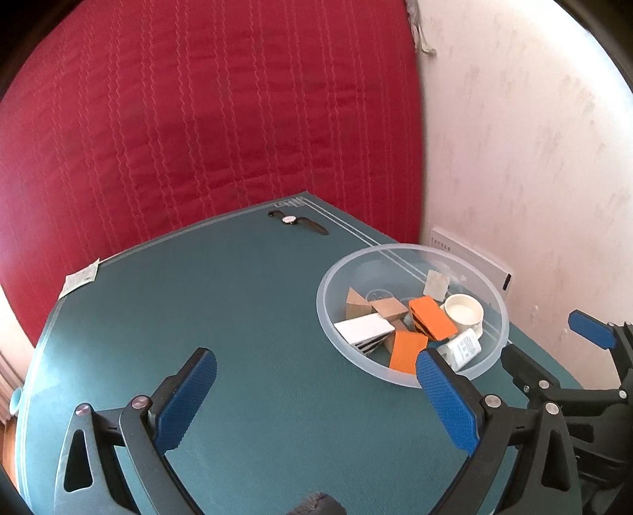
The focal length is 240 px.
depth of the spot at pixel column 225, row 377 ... 0.225 m
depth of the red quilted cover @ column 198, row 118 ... 0.460 m
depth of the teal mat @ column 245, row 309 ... 0.308 m
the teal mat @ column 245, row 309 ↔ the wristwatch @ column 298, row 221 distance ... 0.258 m
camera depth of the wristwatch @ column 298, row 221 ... 0.503 m
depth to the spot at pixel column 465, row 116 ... 0.580 m
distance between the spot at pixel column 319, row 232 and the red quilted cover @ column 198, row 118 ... 0.432 m
